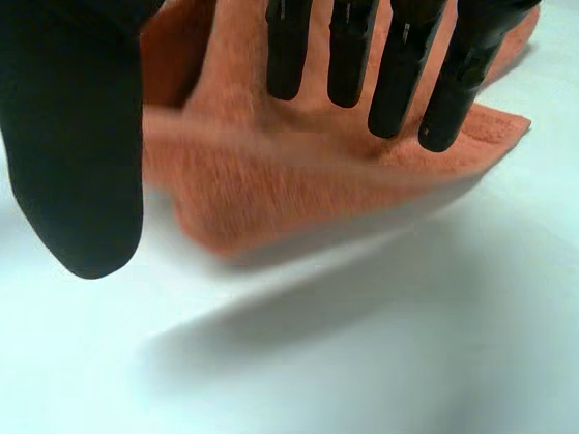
How far does the camera sit from the spot at (501, 427)?
Options: 205 mm | 125 mm

205 mm

What is the distance between the camera and the spot at (235, 410)?
Options: 755 mm | 402 mm | 214 mm

214 mm

How far from the camera would you say the spot at (503, 229) is?
Options: 94 mm | 161 mm | 55 mm | 276 mm

276 mm

